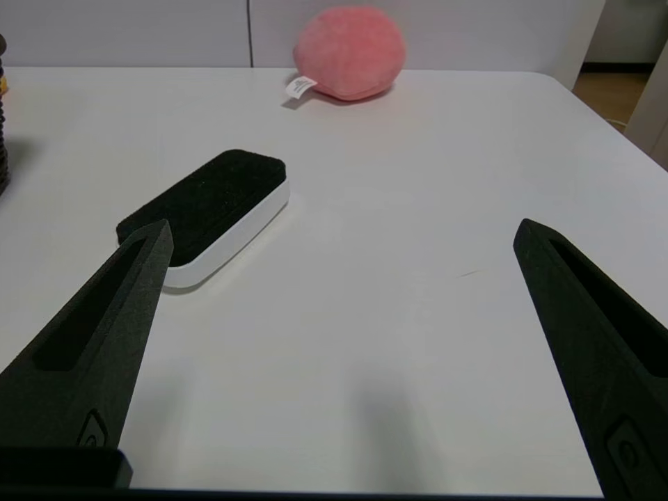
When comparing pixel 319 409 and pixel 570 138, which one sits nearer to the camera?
pixel 319 409

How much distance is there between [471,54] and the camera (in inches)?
25.20

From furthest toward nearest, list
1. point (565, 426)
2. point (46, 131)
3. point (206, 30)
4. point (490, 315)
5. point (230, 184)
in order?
point (206, 30) → point (46, 131) → point (230, 184) → point (490, 315) → point (565, 426)

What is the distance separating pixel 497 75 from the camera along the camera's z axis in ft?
2.108

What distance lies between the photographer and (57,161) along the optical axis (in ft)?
1.374

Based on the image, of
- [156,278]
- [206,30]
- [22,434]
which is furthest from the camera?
[206,30]

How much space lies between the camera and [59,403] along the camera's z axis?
2.82 inches

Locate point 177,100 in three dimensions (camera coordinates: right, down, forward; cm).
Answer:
(-19.2, -18.3, 54.2)

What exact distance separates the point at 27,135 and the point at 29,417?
0.502 m

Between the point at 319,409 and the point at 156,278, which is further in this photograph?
the point at 319,409

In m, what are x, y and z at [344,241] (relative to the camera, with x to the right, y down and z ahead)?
(0.007, -0.007, 0.338)

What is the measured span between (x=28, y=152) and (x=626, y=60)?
311.4 centimetres

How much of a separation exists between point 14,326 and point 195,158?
224mm

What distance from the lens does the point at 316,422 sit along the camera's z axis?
224mm

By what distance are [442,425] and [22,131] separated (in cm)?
50.4

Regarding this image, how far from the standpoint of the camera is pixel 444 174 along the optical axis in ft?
1.381

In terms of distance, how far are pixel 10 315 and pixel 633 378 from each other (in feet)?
1.037

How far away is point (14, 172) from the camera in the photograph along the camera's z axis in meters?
0.400

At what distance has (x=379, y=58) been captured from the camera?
20.72 inches

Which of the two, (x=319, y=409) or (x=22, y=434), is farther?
(x=319, y=409)

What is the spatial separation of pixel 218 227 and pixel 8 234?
17.5 cm

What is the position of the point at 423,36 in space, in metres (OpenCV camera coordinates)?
(0.119, -0.288, 0.622)

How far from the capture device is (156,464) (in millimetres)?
204
